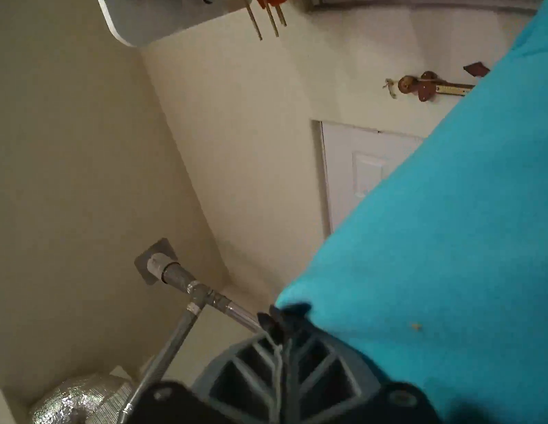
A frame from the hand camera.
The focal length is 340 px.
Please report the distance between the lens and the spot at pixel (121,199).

6.7 ft.

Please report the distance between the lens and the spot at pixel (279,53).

4.2 ft.

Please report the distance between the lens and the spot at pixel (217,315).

9.0 ft.

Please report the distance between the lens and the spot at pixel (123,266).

7.2 ft.

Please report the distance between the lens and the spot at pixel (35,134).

5.2 ft.

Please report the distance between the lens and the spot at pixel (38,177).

5.4 ft.

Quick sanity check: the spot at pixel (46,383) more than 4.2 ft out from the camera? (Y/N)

Y.

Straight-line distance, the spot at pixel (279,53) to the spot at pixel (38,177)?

4.5 ft.

